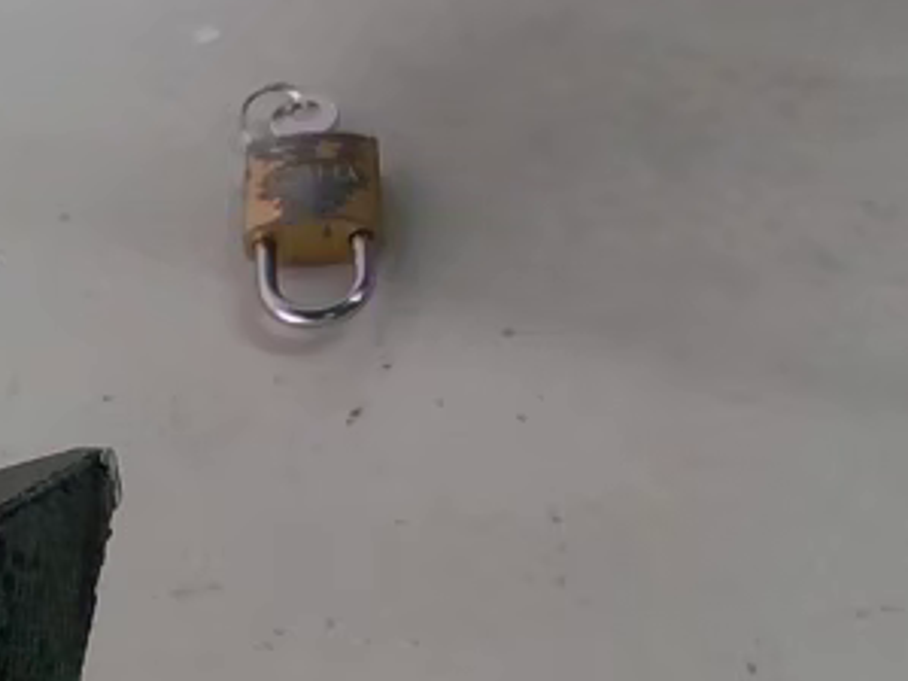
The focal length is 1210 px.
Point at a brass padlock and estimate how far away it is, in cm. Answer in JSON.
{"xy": [314, 211], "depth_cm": 20.2}
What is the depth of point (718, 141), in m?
0.222
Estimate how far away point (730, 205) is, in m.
0.213
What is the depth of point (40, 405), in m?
0.192
